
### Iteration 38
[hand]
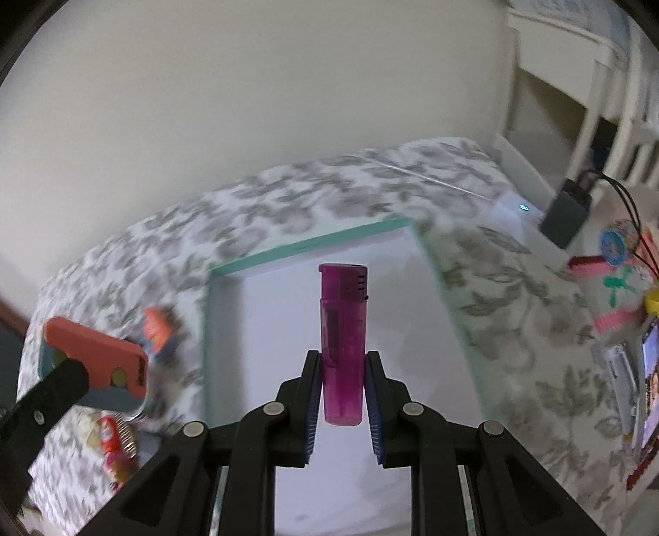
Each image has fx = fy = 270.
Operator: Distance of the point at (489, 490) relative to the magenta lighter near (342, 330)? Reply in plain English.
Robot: About 8 centimetres, straight-line.
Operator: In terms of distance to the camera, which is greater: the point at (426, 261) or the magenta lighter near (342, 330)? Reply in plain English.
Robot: The point at (426, 261), it's more distant.
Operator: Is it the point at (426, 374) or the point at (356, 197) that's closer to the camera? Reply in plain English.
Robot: It's the point at (426, 374).

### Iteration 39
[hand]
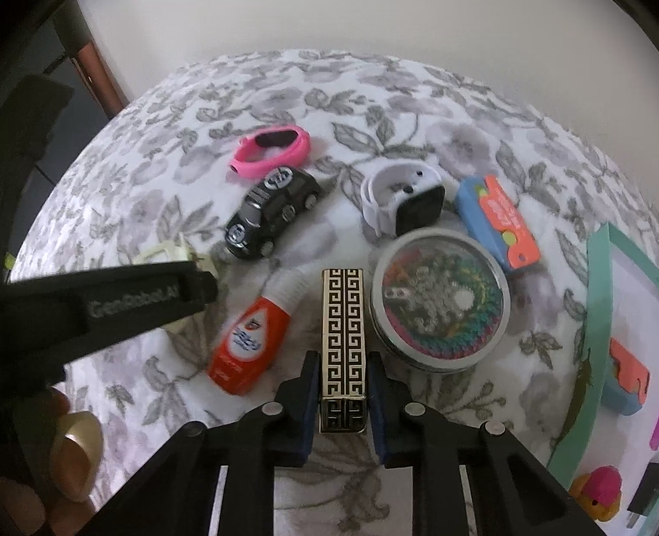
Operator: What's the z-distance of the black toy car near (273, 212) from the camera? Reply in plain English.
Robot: Roughly 16 centimetres.
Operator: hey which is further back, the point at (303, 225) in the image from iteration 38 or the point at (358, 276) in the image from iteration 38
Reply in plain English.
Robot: The point at (303, 225) in the image from iteration 38 lies farther out.
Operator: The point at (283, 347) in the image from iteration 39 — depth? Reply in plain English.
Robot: It's about 14 centimetres away.
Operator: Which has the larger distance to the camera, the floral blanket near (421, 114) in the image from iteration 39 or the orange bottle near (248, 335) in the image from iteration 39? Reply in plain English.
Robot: The floral blanket is the more distant one.
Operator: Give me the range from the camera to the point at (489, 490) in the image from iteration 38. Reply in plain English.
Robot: The point at (489, 490) in the image from iteration 38 sits about 4 centimetres away.
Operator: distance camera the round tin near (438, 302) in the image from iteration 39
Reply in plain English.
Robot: The camera is 11 centimetres from the round tin near (438, 302) in the image from iteration 39.
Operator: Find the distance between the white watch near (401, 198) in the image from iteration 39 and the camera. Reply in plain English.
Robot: 14 centimetres or so.
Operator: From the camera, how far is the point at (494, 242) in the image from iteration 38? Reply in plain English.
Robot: It's about 27 centimetres away.
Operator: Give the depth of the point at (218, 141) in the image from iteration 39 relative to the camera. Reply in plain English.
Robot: Close to 24 centimetres.
